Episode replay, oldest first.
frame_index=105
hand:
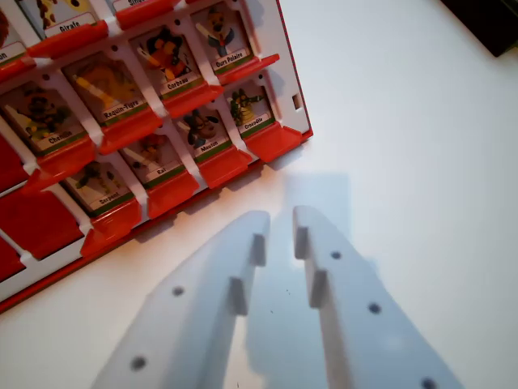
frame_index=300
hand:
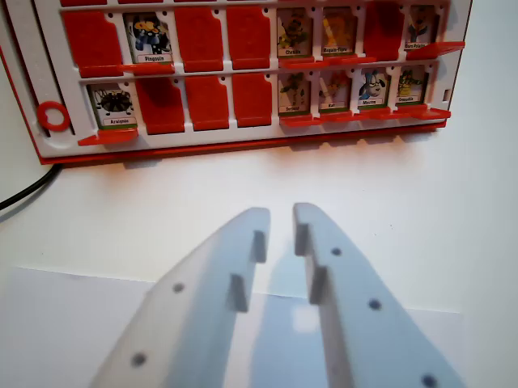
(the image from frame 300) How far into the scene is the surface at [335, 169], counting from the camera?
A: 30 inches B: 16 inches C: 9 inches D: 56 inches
C

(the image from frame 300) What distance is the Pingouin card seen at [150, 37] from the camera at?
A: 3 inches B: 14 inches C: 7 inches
C

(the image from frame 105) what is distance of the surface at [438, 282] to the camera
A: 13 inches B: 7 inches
B

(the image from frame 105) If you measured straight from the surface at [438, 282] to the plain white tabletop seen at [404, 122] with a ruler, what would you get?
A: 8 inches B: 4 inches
B

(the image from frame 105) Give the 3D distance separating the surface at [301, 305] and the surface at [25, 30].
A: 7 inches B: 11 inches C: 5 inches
A

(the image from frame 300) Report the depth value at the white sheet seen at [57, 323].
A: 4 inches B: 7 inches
B

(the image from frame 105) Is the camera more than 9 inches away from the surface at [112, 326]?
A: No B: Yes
A

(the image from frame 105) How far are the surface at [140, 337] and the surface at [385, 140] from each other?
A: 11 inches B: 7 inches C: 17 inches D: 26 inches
B

